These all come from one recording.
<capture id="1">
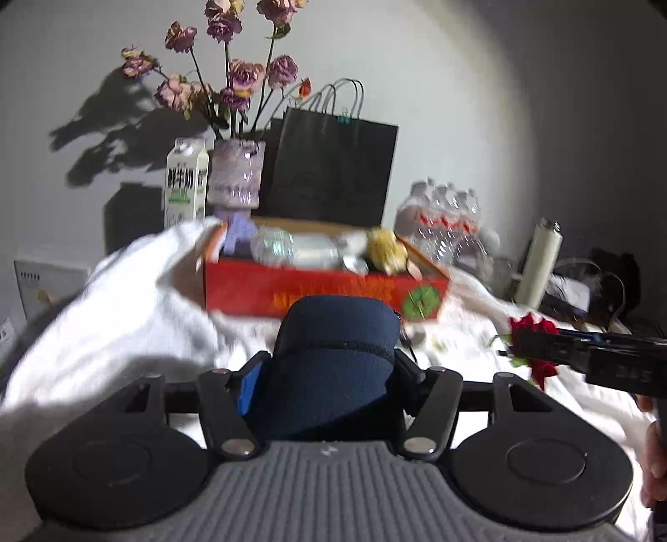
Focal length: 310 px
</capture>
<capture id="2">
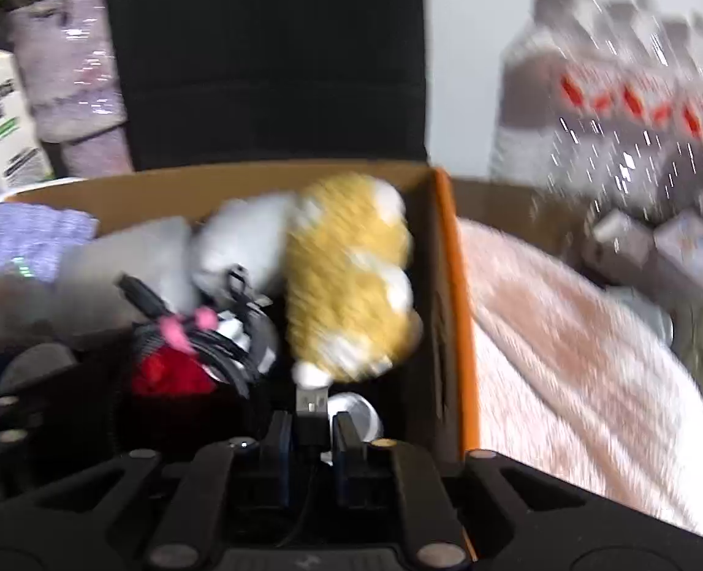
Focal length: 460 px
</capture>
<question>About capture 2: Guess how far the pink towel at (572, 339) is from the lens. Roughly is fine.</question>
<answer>9 inches</answer>
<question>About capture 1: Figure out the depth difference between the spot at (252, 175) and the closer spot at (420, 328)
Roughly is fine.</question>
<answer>8 inches</answer>
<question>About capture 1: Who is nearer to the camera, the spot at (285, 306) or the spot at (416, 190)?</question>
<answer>the spot at (285, 306)</answer>
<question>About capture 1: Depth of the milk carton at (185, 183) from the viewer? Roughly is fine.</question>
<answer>21 inches</answer>
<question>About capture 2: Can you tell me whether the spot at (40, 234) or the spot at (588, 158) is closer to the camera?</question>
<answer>the spot at (40, 234)</answer>
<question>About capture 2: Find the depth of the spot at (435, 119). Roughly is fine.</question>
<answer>17 inches</answer>
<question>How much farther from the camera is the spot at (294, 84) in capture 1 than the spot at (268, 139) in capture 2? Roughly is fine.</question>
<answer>11 inches</answer>
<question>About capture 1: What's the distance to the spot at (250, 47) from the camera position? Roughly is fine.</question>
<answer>23 inches</answer>
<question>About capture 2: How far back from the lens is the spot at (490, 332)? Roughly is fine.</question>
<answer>10 inches</answer>
